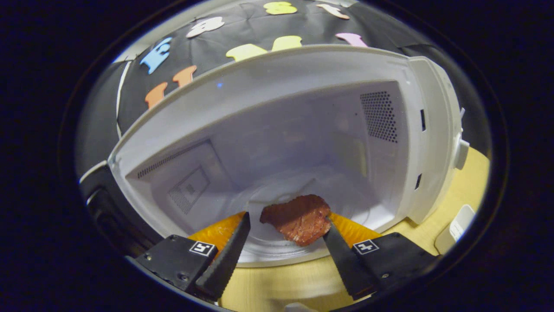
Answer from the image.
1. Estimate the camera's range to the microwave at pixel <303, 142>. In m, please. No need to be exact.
0.33 m.
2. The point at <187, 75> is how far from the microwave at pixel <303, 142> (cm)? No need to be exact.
62 cm.
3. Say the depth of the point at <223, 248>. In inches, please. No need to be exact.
3 in.
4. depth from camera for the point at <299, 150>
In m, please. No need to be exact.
0.34 m.
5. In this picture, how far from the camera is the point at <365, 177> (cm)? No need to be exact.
19 cm.
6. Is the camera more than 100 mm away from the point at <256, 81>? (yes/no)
No.
